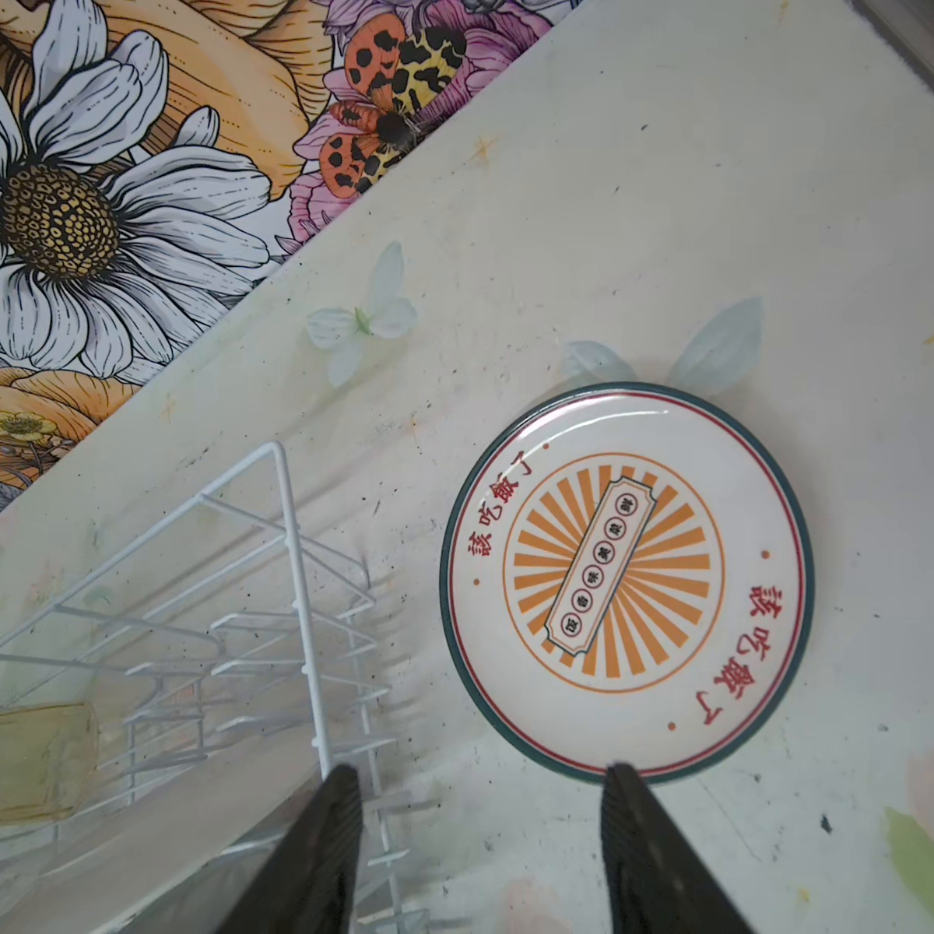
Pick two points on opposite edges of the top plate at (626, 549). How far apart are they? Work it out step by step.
Real size ~ 17.8 cm
Edge pixels: (441, 586), (812, 577)
Size in pixels = sqrt((812 - 441)**2 + (586 - 577)**2) = 371 px
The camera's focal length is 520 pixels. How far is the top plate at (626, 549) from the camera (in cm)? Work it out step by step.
Distance from the camera = focal length * real size / size in pixels = 520 * 17.8 / 371 = 24.9 cm
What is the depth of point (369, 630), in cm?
33.8
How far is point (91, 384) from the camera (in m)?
0.58
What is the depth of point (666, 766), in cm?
22.0
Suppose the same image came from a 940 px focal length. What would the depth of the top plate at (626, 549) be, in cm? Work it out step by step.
Distance from the camera = focal length * real size / size in pixels = 940 * 17.8 / 371 = 45.1 cm
